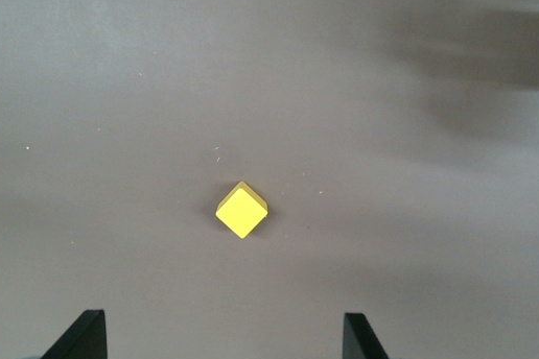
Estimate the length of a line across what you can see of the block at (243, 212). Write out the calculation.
Real size ≈ 5.5 cm
Edges: (226, 195), (256, 225)
Size in the image = √((256 - 226)² + (225 - 195)²) = 42 px
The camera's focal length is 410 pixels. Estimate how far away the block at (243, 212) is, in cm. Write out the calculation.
Distance from the camera = focal length · real size / size in the image = 410 · 5.5 / 42 = 53.7 cm
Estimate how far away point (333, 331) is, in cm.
59.8
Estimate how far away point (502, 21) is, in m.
0.52
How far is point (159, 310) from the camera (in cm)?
59.9
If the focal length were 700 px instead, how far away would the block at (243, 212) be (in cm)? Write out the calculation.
Distance from the camera = focal length · real size / size in the image = 700 · 5.5 / 42 = 91.7 cm
